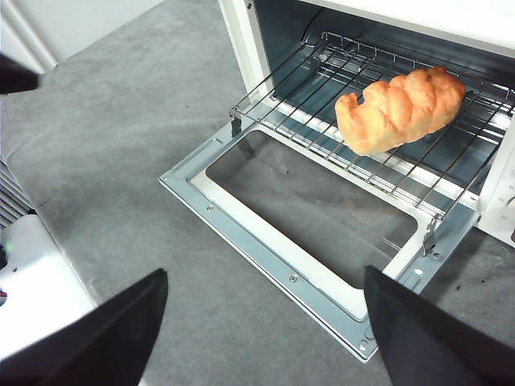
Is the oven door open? Yes, it is open.
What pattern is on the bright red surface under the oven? The surface is grey, not red.
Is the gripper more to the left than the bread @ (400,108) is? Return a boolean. true
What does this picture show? A white toaster oven stands open on a grey surface, with a golden-brown piece of bread on its wire rack and blurry gripper parts at the edges.
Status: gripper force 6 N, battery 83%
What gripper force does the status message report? The reported gripper force is 6 N.
